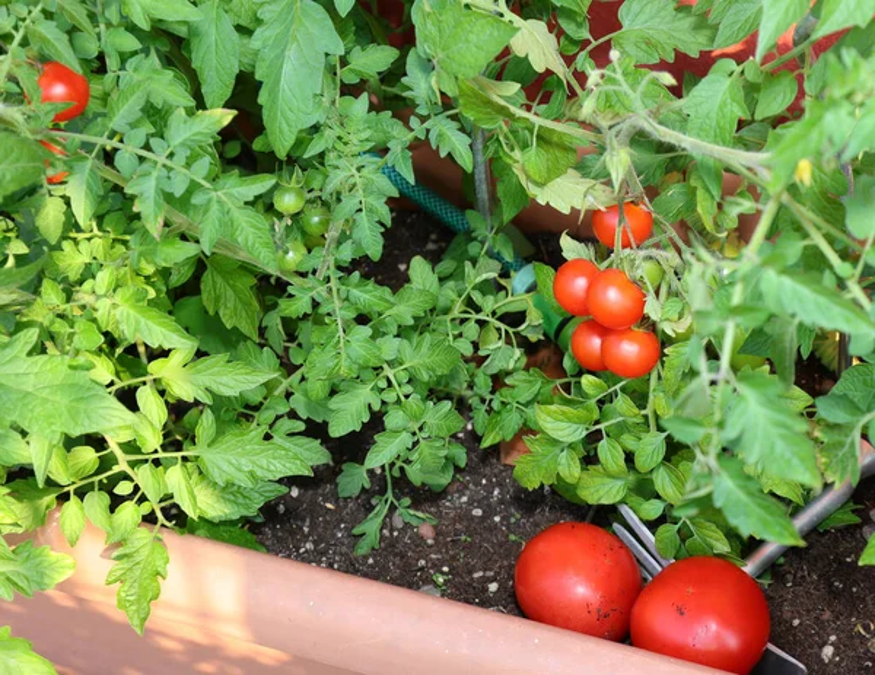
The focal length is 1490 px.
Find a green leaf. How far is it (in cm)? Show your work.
Position in the image: (206, 376)
Edge pixels: (149, 371), (274, 376)
Apparent size = sqrt((274 - 149)**2 + (376 - 371)**2) = 125 px
Physical size ~ 7.5 cm
Depth = focal length * physical size / apparent size = 1490 * 7.5 / 125 = 89.4 cm
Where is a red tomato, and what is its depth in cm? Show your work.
Position in the image: (578, 580)
Edge pixels: (519, 556), (633, 602)
Apparent size = sqrt((633 - 519)**2 + (602 - 556)**2) = 123 px
Physical size ~ 8.0 cm
Depth = focal length * physical size / apparent size = 1490 * 8.0 / 123 = 96.9 cm
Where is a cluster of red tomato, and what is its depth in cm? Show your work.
Position in the image: (610, 301)
Edge pixels: (608, 209), (610, 371)
Apparent size = sqrt((610 - 608)**2 + (371 - 209)**2) = 162 px
Physical size ~ 9.3 cm
Depth = focal length * physical size / apparent size = 1490 * 9.3 / 162 = 85.5 cm
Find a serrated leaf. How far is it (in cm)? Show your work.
Position in the image: (770, 430)
Edge pixels: (738, 375), (810, 486)
Apparent size = sqrt((810 - 738)**2 + (486 - 375)**2) = 132 px
Physical size ~ 5.8 cm
Depth = focal length * physical size / apparent size = 1490 * 5.8 / 132 = 65.5 cm
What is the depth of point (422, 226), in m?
1.208
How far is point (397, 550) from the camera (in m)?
1.068
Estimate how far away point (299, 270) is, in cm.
96.8
